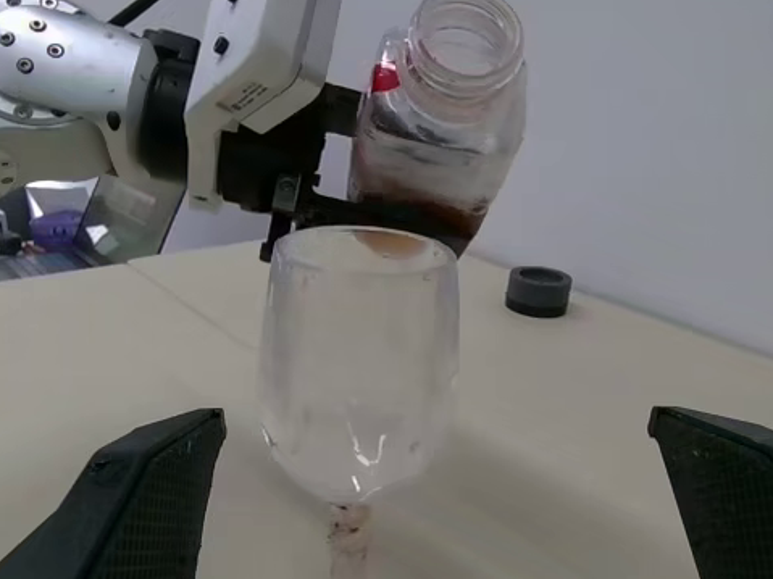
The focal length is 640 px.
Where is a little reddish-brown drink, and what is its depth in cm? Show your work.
Pixel: (415, 191)
Edge pixels: (371, 79), (523, 128)
Size in pixels = √((523 − 371)² + (128 − 79)²) = 160 px
True size ≈ 5.1 cm
Distance from the camera = focal length × true size / size in pixels = 640 × 5.1 / 160 = 20.4 cm
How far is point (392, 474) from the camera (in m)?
0.200
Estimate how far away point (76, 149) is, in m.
0.252
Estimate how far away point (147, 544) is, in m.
0.072
